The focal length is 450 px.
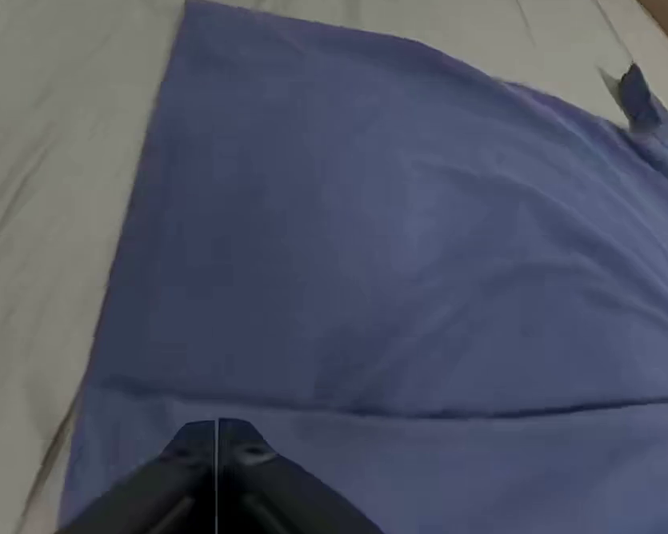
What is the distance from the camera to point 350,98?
0.953 feet

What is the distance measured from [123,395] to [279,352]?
0.070m

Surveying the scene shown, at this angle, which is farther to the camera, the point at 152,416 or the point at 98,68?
the point at 98,68

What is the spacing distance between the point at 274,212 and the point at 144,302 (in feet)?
0.268

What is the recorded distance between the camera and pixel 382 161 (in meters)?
0.273

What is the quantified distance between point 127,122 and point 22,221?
0.276 feet

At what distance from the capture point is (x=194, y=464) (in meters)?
0.085

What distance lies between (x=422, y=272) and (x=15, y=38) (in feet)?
1.010

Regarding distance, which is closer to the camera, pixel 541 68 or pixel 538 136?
pixel 538 136

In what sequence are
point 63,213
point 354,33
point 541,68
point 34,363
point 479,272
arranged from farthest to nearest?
1. point 541,68
2. point 354,33
3. point 479,272
4. point 63,213
5. point 34,363

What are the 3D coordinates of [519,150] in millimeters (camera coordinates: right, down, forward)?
(144, -84, 327)

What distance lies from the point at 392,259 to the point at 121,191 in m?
0.145

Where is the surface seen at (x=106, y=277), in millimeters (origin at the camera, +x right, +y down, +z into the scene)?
(-101, 6, 187)

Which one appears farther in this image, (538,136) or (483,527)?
(538,136)

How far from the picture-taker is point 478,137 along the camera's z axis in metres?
0.315

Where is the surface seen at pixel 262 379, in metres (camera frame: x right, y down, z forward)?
(-0.030, 0.049, 0.191)

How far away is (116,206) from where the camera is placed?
0.204 meters

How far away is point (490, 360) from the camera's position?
23.6cm

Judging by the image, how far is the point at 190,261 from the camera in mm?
204

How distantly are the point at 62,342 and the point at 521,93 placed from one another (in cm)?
39.1

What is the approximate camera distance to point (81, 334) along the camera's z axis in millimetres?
172

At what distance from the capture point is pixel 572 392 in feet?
0.804

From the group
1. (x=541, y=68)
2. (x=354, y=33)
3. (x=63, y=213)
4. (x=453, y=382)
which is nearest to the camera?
(x=63, y=213)
